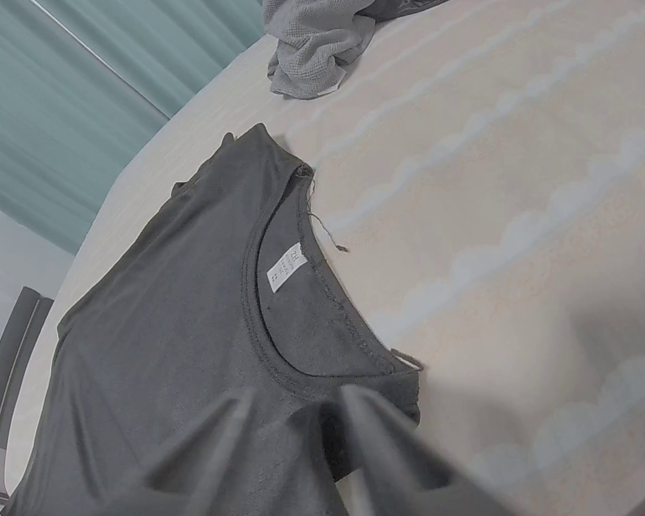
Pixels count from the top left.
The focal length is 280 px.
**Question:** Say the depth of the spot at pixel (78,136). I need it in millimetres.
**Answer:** 1334 mm

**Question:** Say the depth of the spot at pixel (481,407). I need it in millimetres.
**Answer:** 97 mm

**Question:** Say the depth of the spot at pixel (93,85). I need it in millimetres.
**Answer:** 1136 mm

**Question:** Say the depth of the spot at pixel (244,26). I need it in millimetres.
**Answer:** 1136 mm

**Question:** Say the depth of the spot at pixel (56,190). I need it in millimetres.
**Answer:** 1556 mm

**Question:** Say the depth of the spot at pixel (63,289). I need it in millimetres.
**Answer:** 715 mm

